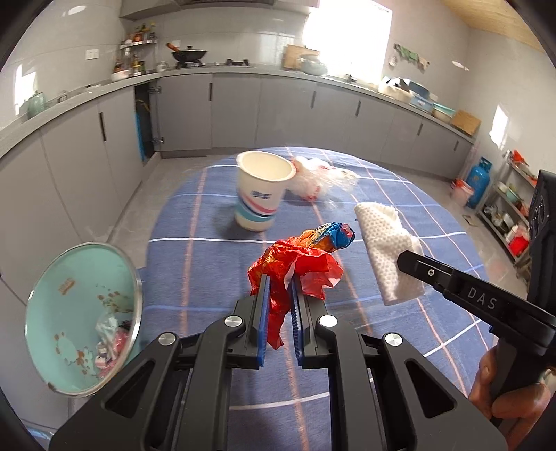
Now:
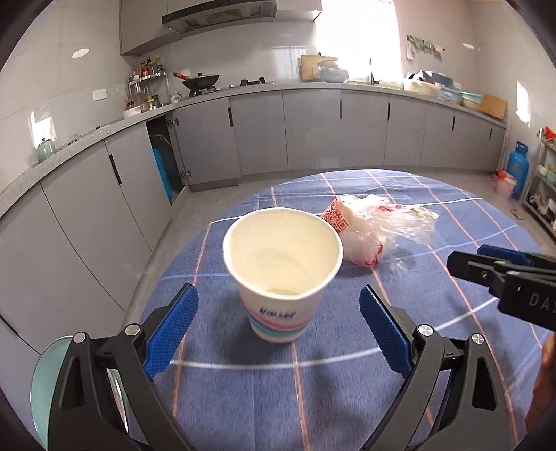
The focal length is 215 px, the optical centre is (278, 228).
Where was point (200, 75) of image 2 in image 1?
[189, 48]
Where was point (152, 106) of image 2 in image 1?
[137, 71]
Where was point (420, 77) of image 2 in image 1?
[397, 83]
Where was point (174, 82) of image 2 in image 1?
[163, 51]
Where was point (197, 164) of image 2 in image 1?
[171, 132]
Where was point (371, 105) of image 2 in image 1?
[342, 100]
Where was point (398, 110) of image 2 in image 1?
[367, 109]
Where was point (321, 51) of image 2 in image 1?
[307, 44]
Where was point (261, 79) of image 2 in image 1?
[245, 61]
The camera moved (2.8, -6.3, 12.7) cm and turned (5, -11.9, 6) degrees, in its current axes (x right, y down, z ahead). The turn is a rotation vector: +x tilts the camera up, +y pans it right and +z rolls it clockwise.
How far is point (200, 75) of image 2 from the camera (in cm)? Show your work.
Match in image 1: (189, 48)
Lens distortion: too large to triangulate
Depth by eye ≈ 135.8 cm
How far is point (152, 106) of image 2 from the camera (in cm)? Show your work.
Match in image 1: (137, 71)
Lens distortion: too large to triangulate
Depth by eye ≈ 153.3 cm
